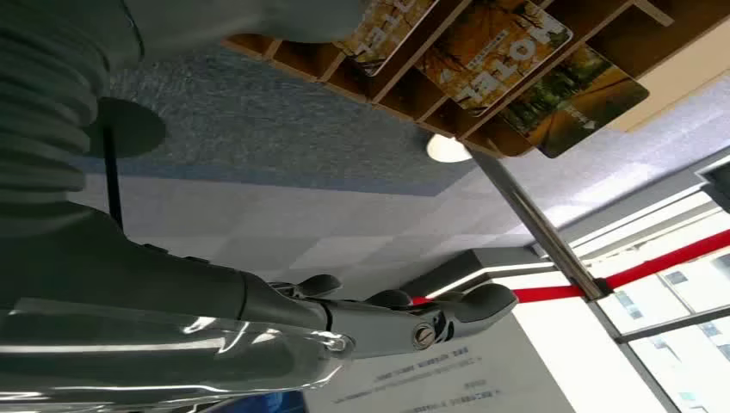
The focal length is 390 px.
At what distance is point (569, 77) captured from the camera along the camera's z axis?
19.8 centimetres

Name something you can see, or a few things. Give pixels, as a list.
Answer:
- wooden rack (388, 86)
- white panel (429, 371)

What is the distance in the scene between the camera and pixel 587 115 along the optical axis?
0.633ft
